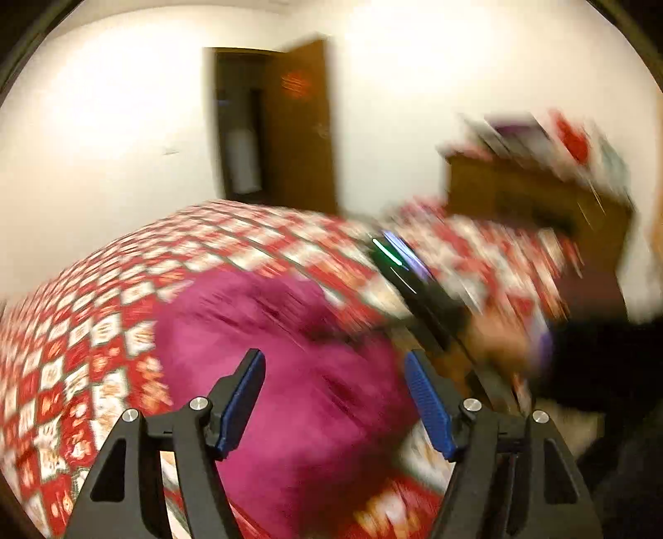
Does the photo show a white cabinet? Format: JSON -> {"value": false}
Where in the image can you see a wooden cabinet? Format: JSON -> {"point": [531, 199]}
